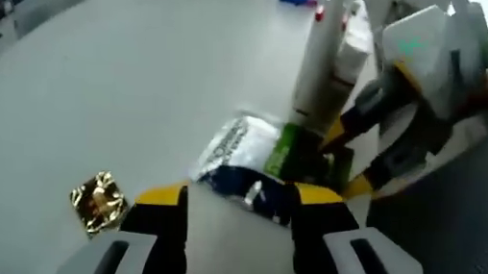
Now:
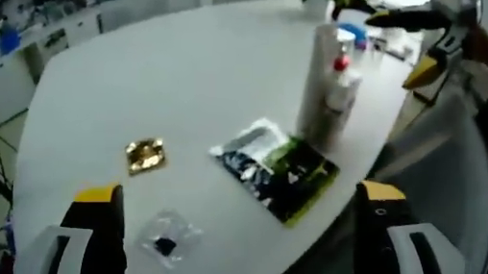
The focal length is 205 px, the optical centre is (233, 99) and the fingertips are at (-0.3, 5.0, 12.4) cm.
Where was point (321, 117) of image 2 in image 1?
[328, 94]
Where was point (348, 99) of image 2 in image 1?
[360, 66]
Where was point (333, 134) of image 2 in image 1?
[340, 110]
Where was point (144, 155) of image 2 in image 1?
[97, 205]
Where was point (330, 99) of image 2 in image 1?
[342, 69]
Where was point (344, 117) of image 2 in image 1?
[352, 87]
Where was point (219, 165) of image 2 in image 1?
[207, 191]
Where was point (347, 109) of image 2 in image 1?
[357, 77]
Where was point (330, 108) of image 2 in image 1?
[342, 81]
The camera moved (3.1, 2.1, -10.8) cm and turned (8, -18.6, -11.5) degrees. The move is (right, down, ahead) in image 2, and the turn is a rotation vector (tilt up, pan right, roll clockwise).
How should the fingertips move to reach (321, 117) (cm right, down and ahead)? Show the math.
Match in image 1: (328, 94)
Lens distortion: small
With the camera's turn undone = (328, 94) rotated by (-8, 18.6, 11.5) degrees = (425, 157)
Shift in x = 425 - 321 = 104 px
Pixels from centre = 425 - 233 = 192 px
Depth = (focal length * move right - pixels from centre * move ahead) / shift = (205 * 3.1 - 192 * (-10.8)) / 104 = (635.5 - (-2073.6)) / 104 = 2709.1 / 104 = 26.0 cm
Right of the camera ~ 12.1 cm
Down from the camera ~ 2.5 cm
Offset = (right, down, depth) - fingertips = (12.1, 2.5, 26.0) - (-0.3, 5.0, 12.4) = (12.4, -2.5, 13.6) cm
Is that point where the fingertips would close? no
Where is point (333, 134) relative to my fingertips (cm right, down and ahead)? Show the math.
Match in image 1: (340, 110)
Lens distortion: noticeable, but triangulation still works here
With the camera's turn undone = (340, 110) rotated by (-8, 18.6, 11.5) degrees = (442, 183)
Shift in x = 442 - 333 = 109 px
Pixels from centre = 442 - 233 = 209 px
Depth = (focal length * move right - pixels from centre * move ahead) / shift = (205 * 3.1 - 209 * (-10.8)) / 109 = (635.5 - (-2257.2)) / 109 = 2892.7 / 109 = 26.5 cm
Right of the camera ~ 14.4 cm
Down from the camera ~ 5.0 cm
Offset = (right, down, depth) - fingertips = (14.4, 5.0, 26.5) - (-0.3, 5.0, 12.4) = (14.7, 0.0, 14.1) cm
Is that point where the fingertips would close? no
